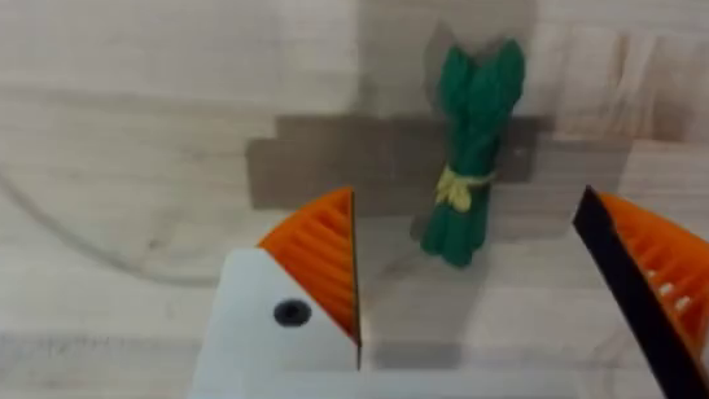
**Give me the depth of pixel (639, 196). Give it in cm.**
Pixel (639, 196) sits about 18.8 centimeters away.

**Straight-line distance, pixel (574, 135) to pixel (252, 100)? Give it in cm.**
roughly 11.8 centimeters

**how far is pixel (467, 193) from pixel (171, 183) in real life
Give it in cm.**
Straight line: 11.0 centimeters.

